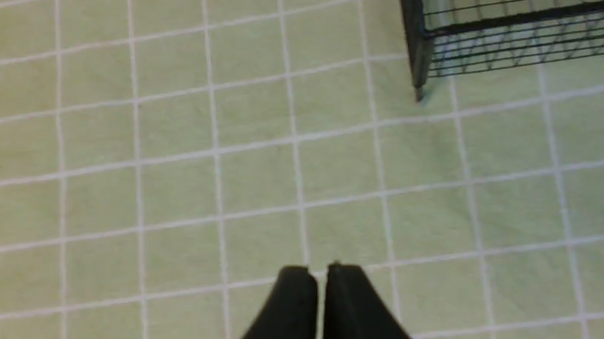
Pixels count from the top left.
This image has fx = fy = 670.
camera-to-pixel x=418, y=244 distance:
376 millimeters
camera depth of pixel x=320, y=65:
403 millimeters
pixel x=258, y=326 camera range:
93 millimeters
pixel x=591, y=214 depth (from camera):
368 millimeters
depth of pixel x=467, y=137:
384 millimeters
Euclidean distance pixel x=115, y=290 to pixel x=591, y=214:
270 millimeters
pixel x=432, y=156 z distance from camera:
384 millimeters
